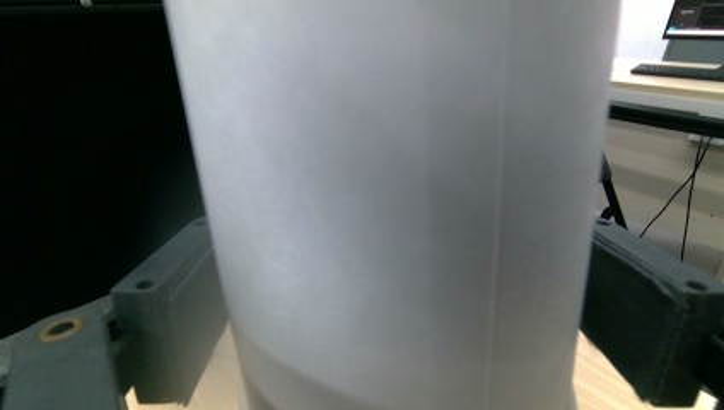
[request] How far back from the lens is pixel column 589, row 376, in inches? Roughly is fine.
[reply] It's about 16 in away.
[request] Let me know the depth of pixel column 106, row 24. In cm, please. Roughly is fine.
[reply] About 91 cm.
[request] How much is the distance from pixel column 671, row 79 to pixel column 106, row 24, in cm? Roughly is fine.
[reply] It's about 174 cm.
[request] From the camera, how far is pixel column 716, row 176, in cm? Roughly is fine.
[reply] I'd say 118 cm.
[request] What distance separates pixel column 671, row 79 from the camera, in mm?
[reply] The camera is 1269 mm from pixel column 671, row 79.
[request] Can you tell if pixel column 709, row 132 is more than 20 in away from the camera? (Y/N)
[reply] Y.
